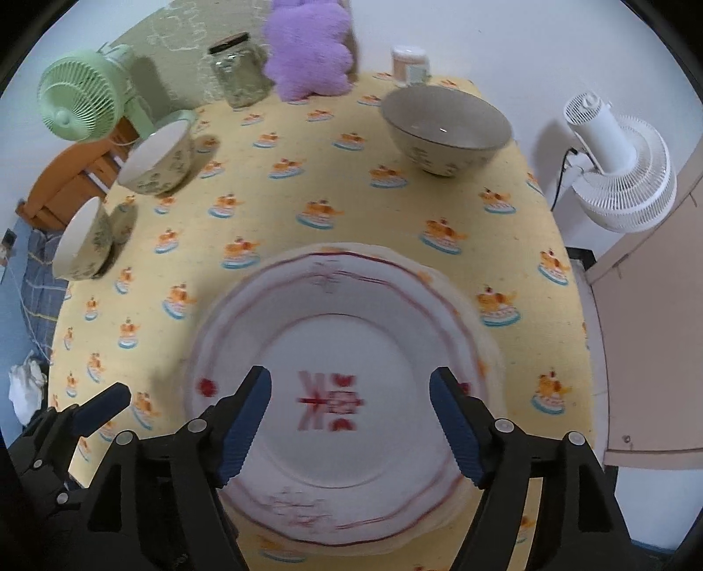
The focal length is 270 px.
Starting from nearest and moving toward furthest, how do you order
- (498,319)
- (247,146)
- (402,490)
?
(402,490)
(498,319)
(247,146)

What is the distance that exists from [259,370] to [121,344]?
0.247m

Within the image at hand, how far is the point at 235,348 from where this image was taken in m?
0.165

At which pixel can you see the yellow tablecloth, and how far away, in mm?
(307, 175), 270 mm

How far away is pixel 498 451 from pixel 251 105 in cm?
53.5

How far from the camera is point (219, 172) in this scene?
295 mm

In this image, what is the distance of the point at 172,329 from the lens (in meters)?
0.221

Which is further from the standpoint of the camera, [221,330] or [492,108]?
[492,108]

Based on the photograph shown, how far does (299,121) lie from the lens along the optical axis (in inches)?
12.48

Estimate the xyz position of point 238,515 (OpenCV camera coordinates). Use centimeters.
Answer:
(-6.9, 13.4, 11.8)

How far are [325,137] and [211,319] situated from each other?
0.849 feet

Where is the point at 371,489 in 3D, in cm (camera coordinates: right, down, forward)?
(1.3, 11.1, 13.1)

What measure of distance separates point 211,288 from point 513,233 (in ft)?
0.959

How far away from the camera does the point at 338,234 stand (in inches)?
9.31

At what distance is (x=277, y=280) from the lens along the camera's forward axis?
170mm

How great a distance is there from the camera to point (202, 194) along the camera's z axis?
28.4cm

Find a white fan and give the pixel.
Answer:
(615, 171)

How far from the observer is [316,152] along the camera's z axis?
283 mm

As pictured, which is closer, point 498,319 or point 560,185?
point 498,319
